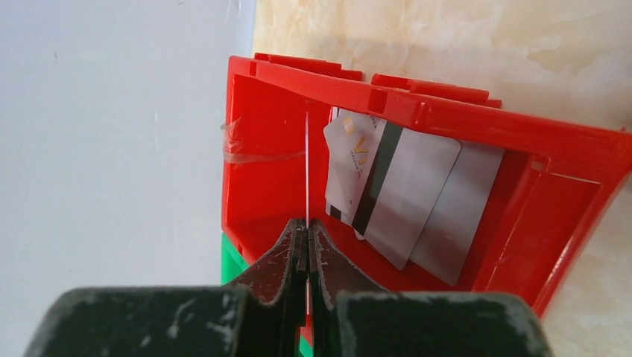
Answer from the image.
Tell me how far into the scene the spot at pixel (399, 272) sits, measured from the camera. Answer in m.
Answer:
0.20 metres
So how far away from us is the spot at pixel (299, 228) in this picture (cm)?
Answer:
12 centimetres
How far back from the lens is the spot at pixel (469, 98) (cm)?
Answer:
12 centimetres
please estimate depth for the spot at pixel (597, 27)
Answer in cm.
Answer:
12 centimetres
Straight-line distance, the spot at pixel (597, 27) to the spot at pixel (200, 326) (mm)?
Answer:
157 millimetres
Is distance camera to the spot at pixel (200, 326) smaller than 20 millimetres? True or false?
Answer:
false
